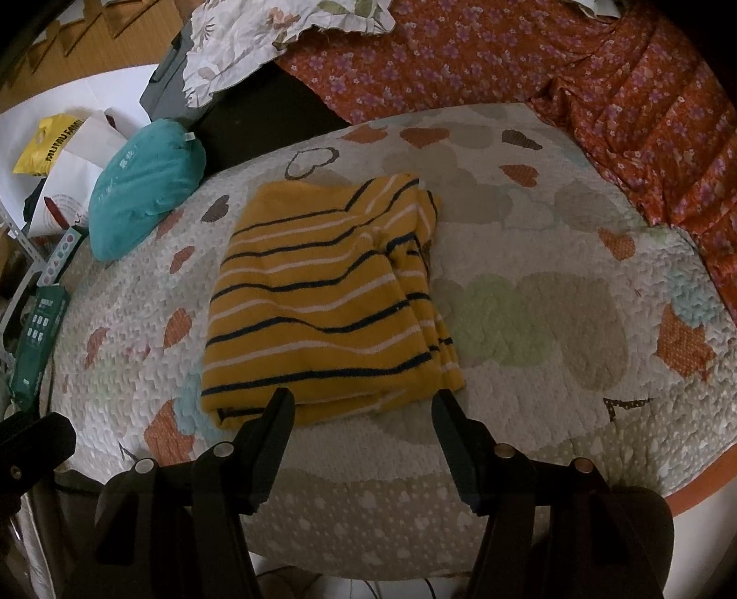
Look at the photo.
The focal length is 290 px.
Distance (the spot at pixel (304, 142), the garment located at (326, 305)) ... 50.7 centimetres
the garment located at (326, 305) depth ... 21.4 centimetres
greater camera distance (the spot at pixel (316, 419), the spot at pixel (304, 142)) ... the spot at pixel (304, 142)
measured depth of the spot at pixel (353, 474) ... 18.4 centimetres
